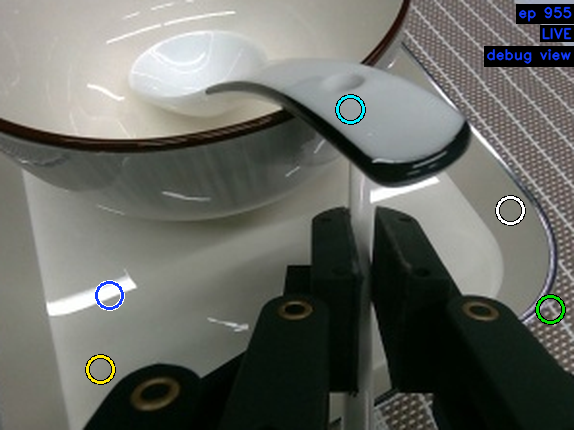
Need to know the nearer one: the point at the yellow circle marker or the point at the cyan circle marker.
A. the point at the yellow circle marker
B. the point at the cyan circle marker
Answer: B
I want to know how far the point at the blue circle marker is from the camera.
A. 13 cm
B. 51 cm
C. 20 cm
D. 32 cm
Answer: A
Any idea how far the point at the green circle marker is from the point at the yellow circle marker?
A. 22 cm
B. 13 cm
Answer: B
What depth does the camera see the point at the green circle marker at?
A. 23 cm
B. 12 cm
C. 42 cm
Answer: B
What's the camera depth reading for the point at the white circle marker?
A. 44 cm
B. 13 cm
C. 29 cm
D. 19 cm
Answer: B
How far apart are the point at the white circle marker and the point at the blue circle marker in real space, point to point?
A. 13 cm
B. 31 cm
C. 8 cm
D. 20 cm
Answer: A
